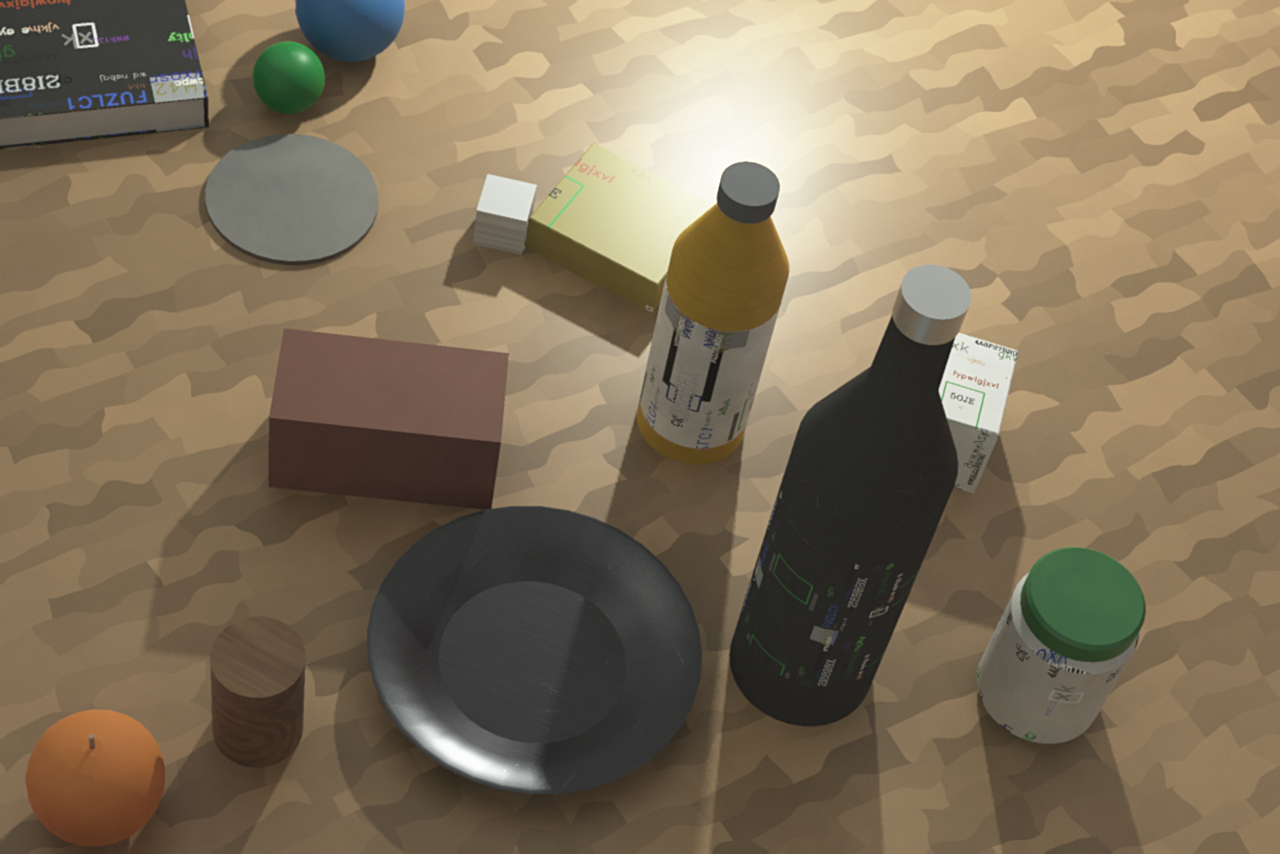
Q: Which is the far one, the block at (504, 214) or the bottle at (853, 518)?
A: the block
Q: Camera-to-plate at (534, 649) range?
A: approx. 3.9 ft
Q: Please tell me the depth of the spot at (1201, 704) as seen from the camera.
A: approx. 4.0 ft
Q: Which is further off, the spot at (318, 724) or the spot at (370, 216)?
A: the spot at (370, 216)
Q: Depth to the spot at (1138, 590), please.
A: approx. 3.7 ft
